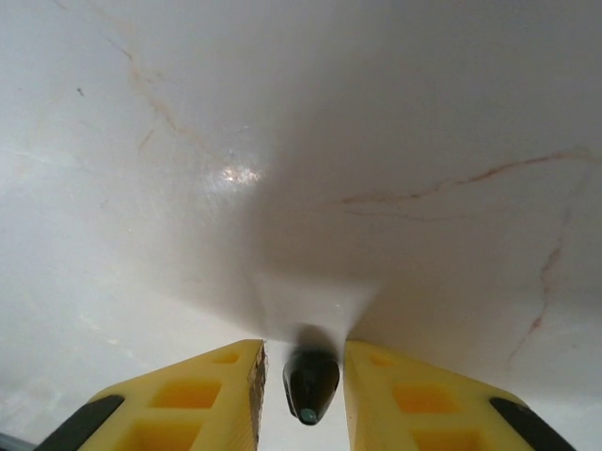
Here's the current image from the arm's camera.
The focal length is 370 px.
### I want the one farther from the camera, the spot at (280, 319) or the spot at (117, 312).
The spot at (117, 312).

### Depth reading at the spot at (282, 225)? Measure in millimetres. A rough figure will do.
Approximately 75 millimetres.

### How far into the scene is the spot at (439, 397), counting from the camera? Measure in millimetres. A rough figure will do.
Approximately 68 millimetres.

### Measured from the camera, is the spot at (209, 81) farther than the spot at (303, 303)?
Nope.

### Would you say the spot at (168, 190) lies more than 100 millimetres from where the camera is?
Nope.

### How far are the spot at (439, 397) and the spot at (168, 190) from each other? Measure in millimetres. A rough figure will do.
Approximately 68 millimetres.

